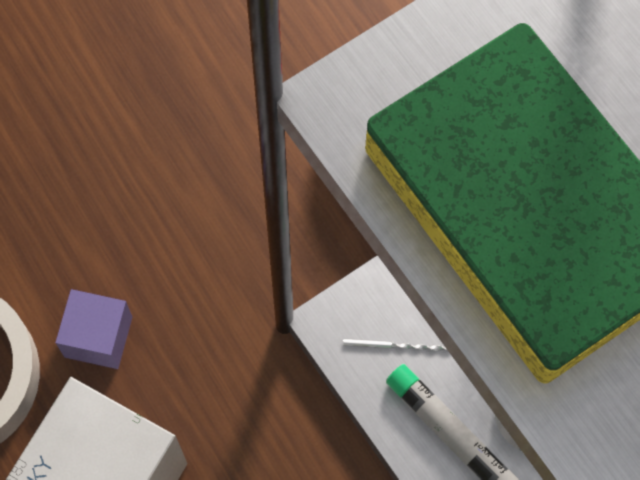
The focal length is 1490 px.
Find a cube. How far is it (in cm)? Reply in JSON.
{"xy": [94, 329], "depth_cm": 83.2}
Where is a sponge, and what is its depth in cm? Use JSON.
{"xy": [521, 196], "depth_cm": 52.2}
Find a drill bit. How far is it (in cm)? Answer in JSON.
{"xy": [390, 345], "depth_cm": 84.1}
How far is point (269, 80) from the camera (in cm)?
54.1
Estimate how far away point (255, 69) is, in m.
0.537
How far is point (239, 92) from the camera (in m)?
0.915
